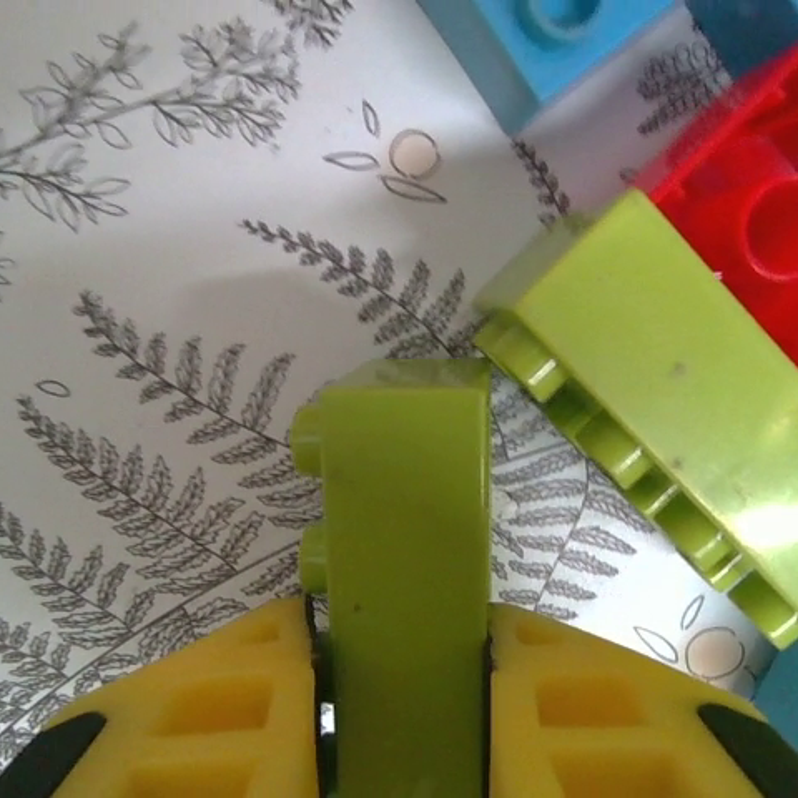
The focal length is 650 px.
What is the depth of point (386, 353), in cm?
10.4
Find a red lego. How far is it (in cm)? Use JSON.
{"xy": [787, 183], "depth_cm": 8.0}
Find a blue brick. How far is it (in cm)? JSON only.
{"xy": [524, 50], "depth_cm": 7.8}
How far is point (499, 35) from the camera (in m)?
0.078
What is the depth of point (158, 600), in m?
0.110
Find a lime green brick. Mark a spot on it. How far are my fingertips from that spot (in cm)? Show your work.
Where the fingertips would meet: at (400, 636), depth ≈ 9.4 cm
Lime green brick: at (645, 364), depth ≈ 7.3 cm
Forward = object depth − fingertip depth = 7.3 − 9.4 = -2.1 cm
Right of the fingertips ≈ 2.7 cm
Down from the fingertips ≈ -3.8 cm
Total distance = √(forward² + right² + down²) = √((-2.1)² + 2.7² + (-3.8)²) = 5.1 cm
